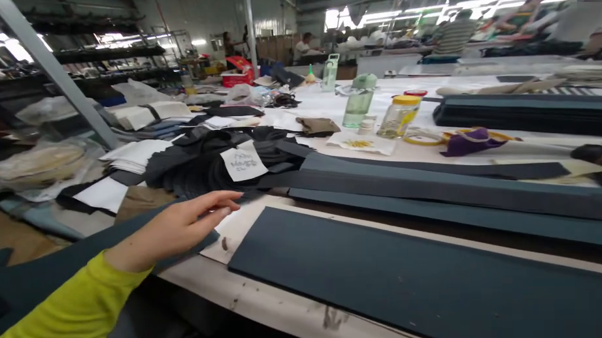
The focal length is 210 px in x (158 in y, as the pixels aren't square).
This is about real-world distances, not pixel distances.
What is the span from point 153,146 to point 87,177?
7.58 inches

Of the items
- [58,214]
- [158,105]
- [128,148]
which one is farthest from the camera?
[158,105]

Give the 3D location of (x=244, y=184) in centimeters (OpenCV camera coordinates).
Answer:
(-11.9, 4.3, 41.1)

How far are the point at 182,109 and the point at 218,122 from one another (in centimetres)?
15.3

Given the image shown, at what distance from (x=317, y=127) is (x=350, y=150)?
191 mm

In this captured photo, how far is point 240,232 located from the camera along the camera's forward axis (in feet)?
1.027

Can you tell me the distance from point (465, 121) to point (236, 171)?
2.471ft

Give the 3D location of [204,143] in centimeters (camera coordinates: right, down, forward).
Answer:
(-24.3, -8.4, 48.3)

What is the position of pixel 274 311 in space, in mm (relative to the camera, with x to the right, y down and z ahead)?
(-30, 218, 220)

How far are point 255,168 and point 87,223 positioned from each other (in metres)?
0.352

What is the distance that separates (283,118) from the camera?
2.736ft

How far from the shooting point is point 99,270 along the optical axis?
135 millimetres

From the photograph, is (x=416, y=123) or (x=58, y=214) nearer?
(x=58, y=214)

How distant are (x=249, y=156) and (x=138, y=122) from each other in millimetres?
546

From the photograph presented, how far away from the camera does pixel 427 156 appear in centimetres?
57.5

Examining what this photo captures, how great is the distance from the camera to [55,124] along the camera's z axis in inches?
25.63

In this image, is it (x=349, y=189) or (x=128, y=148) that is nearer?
(x=349, y=189)

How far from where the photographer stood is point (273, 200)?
392mm

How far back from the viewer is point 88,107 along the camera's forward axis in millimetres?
479

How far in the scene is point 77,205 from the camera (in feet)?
1.134

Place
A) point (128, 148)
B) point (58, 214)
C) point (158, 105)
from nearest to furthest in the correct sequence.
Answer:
point (58, 214) < point (128, 148) < point (158, 105)

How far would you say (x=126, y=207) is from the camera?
0.330 metres
